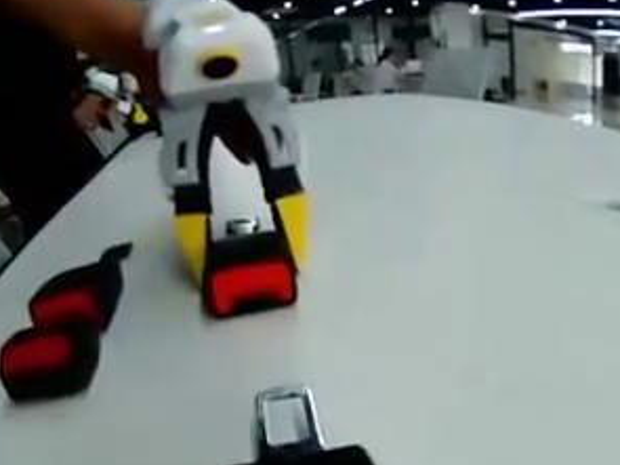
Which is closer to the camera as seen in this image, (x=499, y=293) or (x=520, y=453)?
(x=520, y=453)

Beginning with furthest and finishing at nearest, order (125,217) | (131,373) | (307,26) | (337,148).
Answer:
(307,26) > (337,148) > (125,217) > (131,373)

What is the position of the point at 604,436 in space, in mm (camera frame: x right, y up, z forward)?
(116, -71, 131)

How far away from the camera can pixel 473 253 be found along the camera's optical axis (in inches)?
11.39

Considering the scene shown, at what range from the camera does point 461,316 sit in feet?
0.72

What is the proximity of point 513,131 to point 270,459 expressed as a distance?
817mm

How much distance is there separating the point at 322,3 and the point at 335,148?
6.20 metres

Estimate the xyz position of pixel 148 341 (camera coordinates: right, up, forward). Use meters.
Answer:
(-0.089, -0.058, 0.228)

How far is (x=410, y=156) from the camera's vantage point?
0.58 meters

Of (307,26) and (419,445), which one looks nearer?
(419,445)

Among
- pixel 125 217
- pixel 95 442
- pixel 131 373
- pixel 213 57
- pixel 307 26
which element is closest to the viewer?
pixel 95 442

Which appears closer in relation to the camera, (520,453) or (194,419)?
(520,453)

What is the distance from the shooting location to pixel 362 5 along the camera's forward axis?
19.339ft

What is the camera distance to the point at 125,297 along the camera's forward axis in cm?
28.2

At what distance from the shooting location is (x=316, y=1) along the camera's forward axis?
19.426 feet

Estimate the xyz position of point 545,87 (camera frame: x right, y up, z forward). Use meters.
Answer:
(3.149, 2.146, 5.269)

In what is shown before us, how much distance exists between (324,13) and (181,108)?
6.58m

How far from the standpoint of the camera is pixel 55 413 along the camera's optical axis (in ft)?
0.57

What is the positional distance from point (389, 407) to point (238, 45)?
8.54 inches

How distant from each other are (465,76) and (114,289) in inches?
62.55

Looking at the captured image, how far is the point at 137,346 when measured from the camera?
22.4 centimetres

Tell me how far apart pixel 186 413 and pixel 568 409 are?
16.1 cm

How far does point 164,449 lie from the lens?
15.2 centimetres
